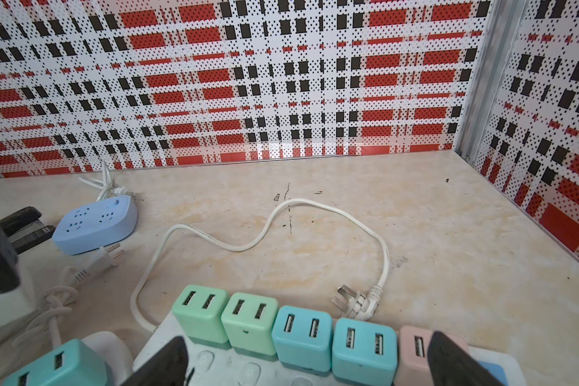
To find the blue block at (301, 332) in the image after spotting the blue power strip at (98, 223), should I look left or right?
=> right
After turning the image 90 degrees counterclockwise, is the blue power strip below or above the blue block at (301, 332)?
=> below
